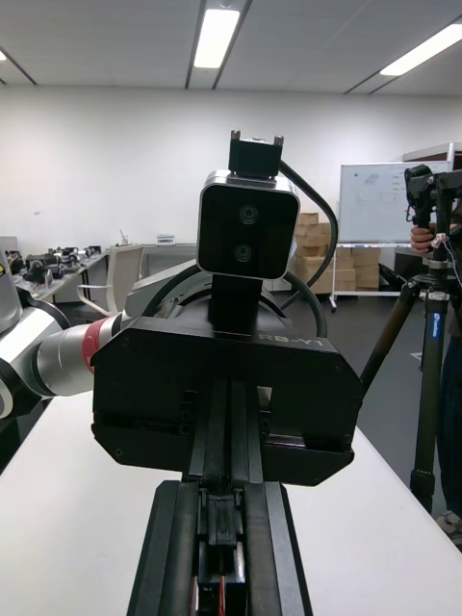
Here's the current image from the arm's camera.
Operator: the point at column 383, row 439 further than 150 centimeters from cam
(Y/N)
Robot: Y
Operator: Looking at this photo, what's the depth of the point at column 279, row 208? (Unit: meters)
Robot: 0.160 meters
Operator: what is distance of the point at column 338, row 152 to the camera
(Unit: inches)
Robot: 213.8 inches
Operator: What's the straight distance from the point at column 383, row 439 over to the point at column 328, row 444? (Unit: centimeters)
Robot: 240.5 centimeters
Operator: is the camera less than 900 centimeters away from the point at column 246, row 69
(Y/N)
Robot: Y
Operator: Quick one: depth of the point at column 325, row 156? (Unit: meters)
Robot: 5.413 meters
